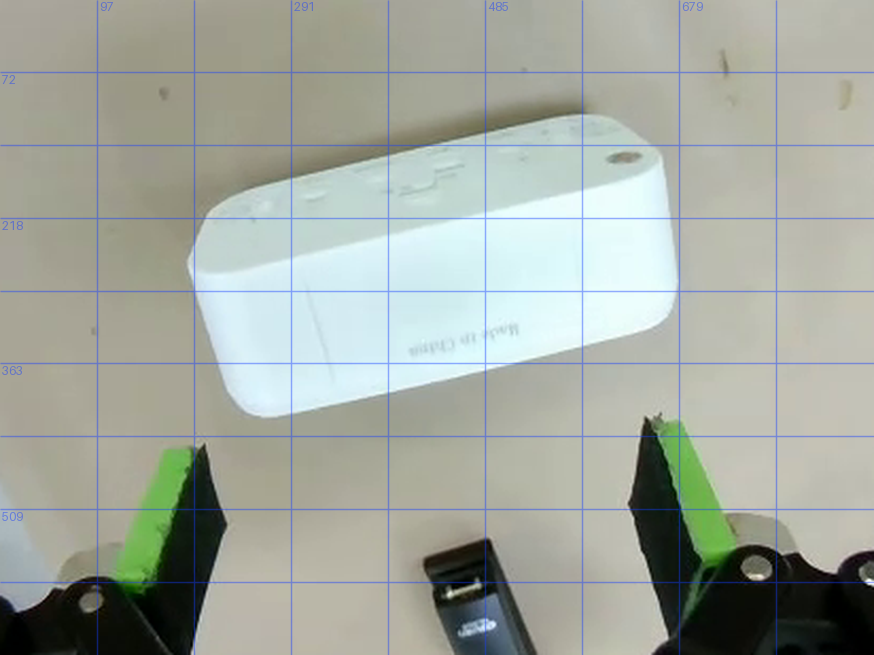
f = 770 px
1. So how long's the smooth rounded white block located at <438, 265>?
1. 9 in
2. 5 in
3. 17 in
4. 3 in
2.
